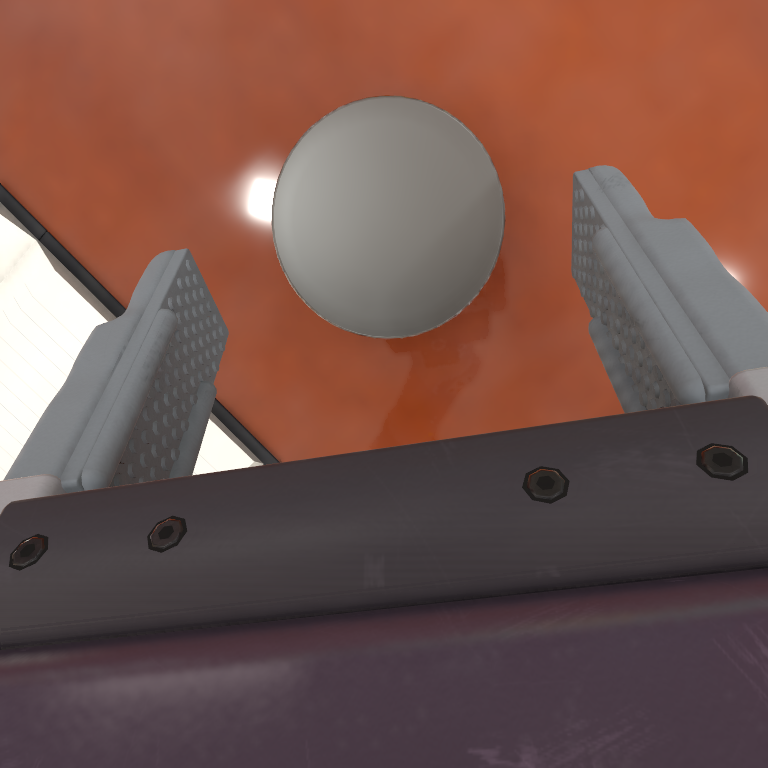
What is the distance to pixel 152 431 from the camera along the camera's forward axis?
11.6cm

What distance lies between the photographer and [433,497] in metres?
0.063

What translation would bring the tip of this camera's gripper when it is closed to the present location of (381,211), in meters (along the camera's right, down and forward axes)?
(-0.001, -0.019, 0.021)

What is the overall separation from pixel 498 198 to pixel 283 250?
0.066 meters

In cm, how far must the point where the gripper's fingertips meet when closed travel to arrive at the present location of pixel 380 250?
2.5

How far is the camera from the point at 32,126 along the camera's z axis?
11.70 inches

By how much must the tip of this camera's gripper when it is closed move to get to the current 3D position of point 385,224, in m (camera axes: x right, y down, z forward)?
(0.001, -0.015, 0.022)

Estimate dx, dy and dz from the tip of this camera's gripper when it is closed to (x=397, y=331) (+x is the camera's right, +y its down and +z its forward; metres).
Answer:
(0.004, 0.016, 0.028)

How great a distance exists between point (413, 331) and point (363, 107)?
66mm

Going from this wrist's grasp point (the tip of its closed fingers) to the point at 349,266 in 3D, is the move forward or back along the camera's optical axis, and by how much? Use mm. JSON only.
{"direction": "forward", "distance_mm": 25}

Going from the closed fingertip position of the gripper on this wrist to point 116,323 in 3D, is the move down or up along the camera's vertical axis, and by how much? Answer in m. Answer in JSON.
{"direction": "down", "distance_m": 0.019}

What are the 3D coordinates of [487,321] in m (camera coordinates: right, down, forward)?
(0.053, -0.032, 0.297)

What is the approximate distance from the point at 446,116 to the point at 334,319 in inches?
2.62

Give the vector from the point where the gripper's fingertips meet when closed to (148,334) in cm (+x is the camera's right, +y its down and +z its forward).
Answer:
(-4.9, 2.2, -3.0)

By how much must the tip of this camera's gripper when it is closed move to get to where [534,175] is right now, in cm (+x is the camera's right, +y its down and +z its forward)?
(7.3, -6.8, 12.9)

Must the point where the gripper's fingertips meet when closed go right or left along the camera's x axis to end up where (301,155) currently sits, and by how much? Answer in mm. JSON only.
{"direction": "left", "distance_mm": 24}

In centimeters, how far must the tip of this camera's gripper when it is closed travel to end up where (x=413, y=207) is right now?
2.9

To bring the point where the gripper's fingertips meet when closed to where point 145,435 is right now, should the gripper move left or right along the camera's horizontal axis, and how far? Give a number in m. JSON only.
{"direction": "left", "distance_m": 0.046}

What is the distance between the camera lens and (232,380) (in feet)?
1.040

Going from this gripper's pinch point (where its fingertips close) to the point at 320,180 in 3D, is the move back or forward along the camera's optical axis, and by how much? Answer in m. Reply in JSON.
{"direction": "forward", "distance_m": 0.021}
